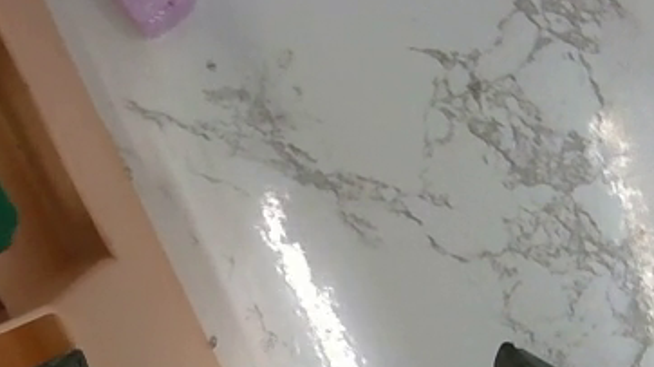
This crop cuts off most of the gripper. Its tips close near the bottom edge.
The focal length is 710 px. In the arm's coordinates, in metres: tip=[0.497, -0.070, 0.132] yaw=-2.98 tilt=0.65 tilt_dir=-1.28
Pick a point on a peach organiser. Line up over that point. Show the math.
Peach organiser: at (123, 366)
Where the gripper would land: (323, 254)
Gap right in the image ~ -0.050 m
Gap up in the image ~ -0.017 m
Image right, in the arm's axes = (cos(yaw), sin(yaw)) = (cos(-2.98), sin(-2.98)) = (-0.987, -0.161)
Image up, in the arm's axes = (-sin(yaw), cos(yaw)) = (0.161, -0.987)
Move = gap right * image right + gap up * image up = -0.050 * (-0.987, -0.161) + (-0.017) * (0.161, -0.987) = (0.047, 0.025) m
Target = tip + move = (0.497, -0.070) + (0.047, 0.025) = (0.544, -0.045) m
Distance to move = sqrt(0.047**2 + 0.025**2) = 0.053 m
Lined up to begin with (within 0.02 m)? 0.053 >= 0.02, so no
